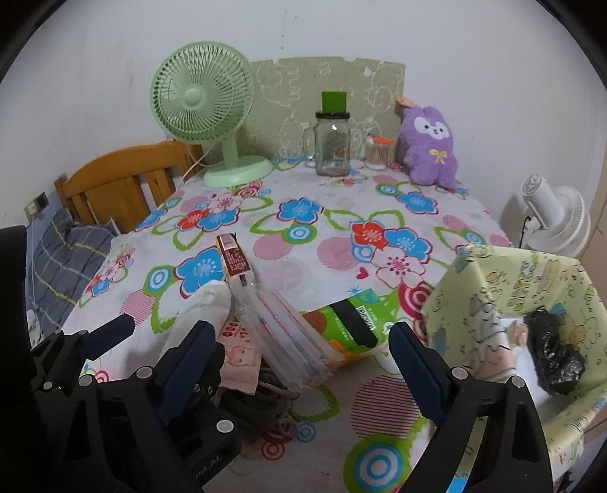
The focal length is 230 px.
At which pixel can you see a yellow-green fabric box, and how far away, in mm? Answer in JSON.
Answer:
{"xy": [455, 303], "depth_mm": 137}

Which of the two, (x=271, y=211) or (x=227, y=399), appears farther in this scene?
(x=271, y=211)

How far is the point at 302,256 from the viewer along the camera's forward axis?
28.7 centimetres

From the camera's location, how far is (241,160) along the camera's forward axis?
0.533m

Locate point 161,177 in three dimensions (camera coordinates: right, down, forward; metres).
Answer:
(-0.453, -0.267, 0.623)

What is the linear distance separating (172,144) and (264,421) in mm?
697

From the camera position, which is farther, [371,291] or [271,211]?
[271,211]

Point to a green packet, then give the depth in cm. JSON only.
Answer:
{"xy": [353, 322], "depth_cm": 18.8}

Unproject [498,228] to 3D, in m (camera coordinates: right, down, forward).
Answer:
(0.369, -0.059, 0.321)

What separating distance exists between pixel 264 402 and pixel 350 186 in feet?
1.320

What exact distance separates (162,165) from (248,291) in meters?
0.629

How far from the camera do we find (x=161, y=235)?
0.345m

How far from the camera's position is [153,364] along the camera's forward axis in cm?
18.0

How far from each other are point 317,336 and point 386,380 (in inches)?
2.91

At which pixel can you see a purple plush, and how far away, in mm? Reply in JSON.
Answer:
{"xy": [429, 144], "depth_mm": 406}

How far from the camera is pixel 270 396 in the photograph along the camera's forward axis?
139 millimetres

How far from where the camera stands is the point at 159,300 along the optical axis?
0.791ft

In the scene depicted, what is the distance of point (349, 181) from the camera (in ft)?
1.483

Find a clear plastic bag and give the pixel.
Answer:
(288, 338)

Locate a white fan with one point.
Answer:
(550, 216)

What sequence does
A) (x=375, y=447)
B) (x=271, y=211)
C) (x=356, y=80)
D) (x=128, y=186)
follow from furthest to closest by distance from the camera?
1. (x=128, y=186)
2. (x=356, y=80)
3. (x=271, y=211)
4. (x=375, y=447)

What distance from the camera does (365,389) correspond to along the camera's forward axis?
0.163 meters
